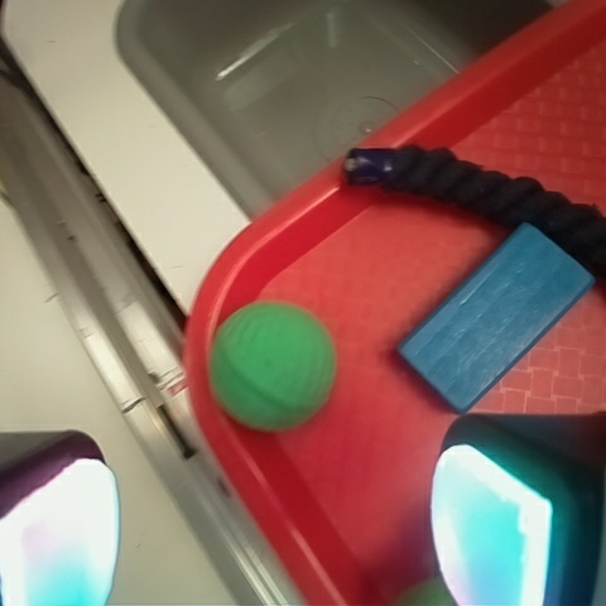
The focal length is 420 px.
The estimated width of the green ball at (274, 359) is 4.0 cm.
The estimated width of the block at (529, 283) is 2.8 cm.
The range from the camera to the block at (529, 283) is 12.9 cm.
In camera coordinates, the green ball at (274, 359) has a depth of 12.6 cm.
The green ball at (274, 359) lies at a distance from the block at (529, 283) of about 8.5 cm.
